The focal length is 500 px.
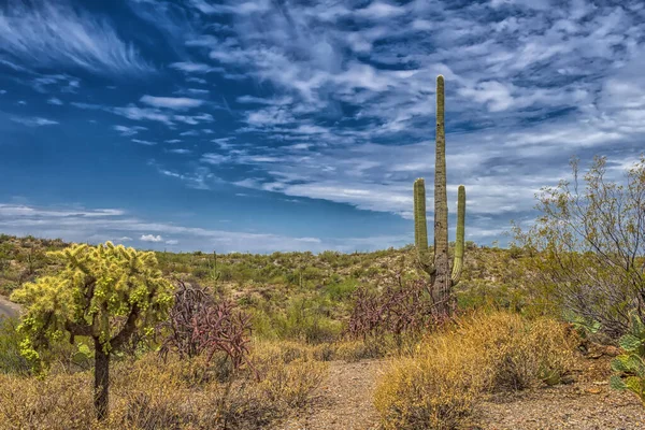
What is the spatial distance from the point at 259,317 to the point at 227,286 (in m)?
11.0

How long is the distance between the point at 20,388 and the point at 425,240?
9715mm

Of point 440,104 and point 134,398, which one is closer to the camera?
point 134,398

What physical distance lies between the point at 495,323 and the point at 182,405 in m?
5.11

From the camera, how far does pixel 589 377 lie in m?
7.42

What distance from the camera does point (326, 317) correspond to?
16.3 m

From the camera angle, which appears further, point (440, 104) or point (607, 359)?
point (440, 104)

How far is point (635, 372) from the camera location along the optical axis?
22.4 ft

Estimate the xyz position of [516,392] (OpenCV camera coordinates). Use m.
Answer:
(2.65, 2.43, 6.82)

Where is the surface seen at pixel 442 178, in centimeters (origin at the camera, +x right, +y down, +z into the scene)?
(319, -96, 1330)

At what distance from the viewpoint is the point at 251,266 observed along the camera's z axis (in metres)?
32.3

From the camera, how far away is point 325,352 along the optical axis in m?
10.8

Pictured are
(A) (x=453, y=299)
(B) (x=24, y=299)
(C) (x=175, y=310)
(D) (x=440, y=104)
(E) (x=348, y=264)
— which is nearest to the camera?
(B) (x=24, y=299)

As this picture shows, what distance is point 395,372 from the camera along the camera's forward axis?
6215mm

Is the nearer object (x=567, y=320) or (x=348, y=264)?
(x=567, y=320)

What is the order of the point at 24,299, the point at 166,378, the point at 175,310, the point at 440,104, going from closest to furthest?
the point at 24,299, the point at 166,378, the point at 175,310, the point at 440,104

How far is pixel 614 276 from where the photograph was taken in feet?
28.5

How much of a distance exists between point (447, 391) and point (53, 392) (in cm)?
480

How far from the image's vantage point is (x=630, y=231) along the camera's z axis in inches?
339

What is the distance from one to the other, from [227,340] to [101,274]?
1572mm

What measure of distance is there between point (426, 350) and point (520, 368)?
53.3 inches

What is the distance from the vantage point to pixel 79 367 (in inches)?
371

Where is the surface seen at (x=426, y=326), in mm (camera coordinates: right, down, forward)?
(2087, 2239, 10039)
